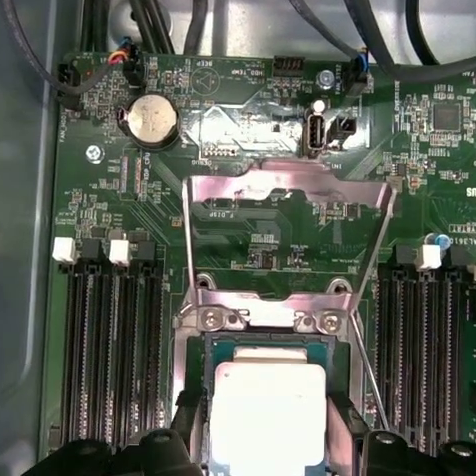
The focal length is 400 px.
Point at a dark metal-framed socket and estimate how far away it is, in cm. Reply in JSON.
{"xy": [264, 315], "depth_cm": 15.6}
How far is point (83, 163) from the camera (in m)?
0.163
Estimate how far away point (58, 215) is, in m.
0.161
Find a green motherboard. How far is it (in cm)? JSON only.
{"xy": [443, 166], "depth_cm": 16.5}
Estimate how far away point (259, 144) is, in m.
0.164
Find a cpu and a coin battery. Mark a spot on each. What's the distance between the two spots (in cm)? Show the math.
Cpu: pixel (268, 406), depth: about 14.6 cm
Coin battery: pixel (151, 120), depth: about 15.9 cm
Difference in the image plane: about 11.9 cm
Depth difference = 15.9 - 14.6 = 1.3 cm
Total distance = sqrt(difference in the image plane^2 + depth difference^2) = sqrt(11.9^2 + 1.3^2) = 12.0 cm
